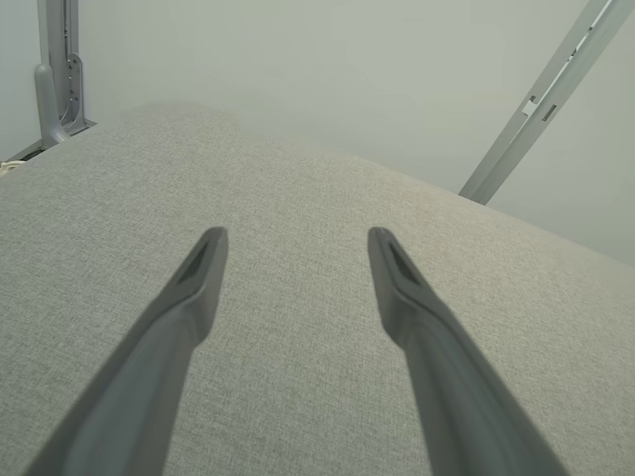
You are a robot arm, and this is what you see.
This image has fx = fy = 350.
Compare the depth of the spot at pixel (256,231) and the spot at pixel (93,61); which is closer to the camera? The spot at pixel (256,231).
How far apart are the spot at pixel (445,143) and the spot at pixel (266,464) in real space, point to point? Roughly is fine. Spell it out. Seven hundred thirty-nine millimetres.
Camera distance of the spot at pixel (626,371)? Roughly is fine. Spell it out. Three hundred thirty-two millimetres.
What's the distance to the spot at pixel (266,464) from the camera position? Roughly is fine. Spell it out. One hundred eighty-nine millimetres.
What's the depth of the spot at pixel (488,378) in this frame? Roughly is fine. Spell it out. Sixty-five millimetres.
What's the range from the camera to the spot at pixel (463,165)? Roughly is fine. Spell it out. Eight hundred four millimetres.
